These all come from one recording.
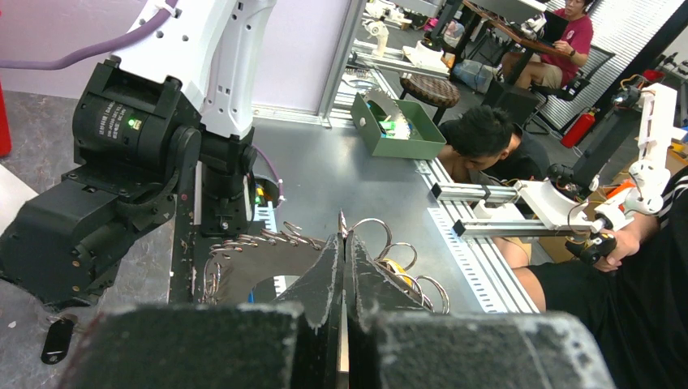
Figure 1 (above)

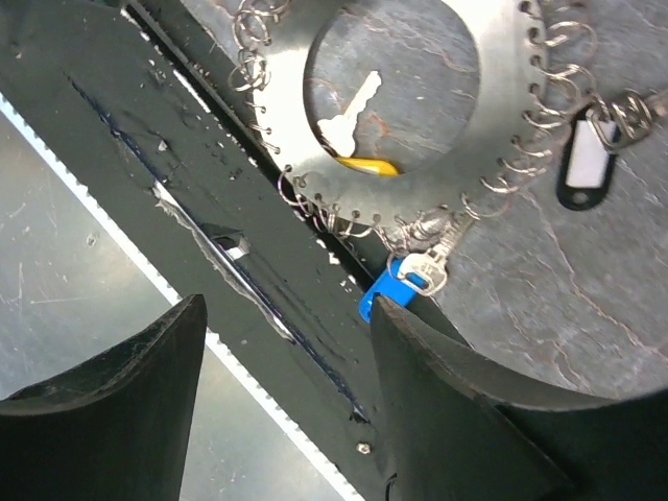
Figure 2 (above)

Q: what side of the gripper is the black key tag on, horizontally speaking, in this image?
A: Right.
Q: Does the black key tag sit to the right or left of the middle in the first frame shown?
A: Left.
